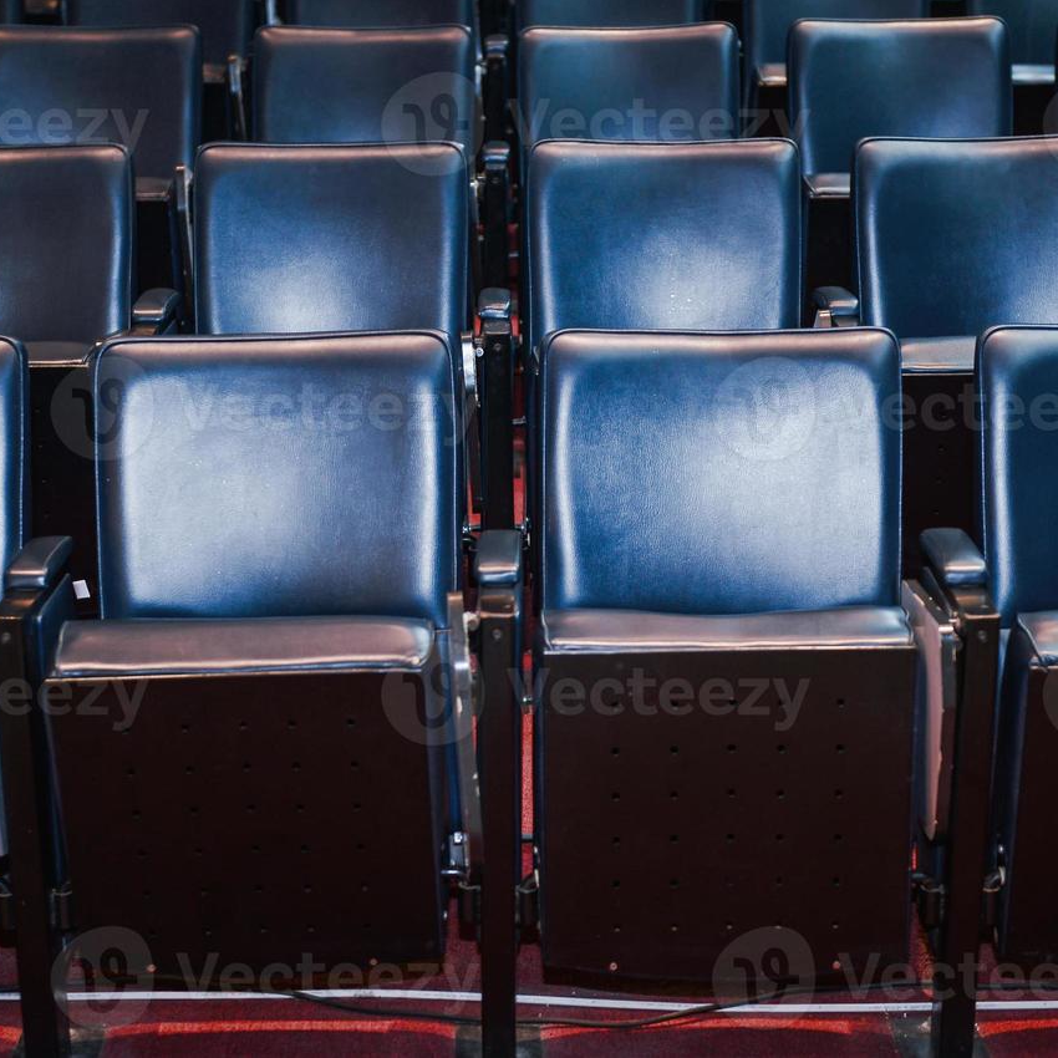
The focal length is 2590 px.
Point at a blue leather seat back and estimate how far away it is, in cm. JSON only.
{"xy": [278, 476], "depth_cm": 341.1}
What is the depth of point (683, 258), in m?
4.17
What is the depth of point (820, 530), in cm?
340.6
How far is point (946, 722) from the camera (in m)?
3.14
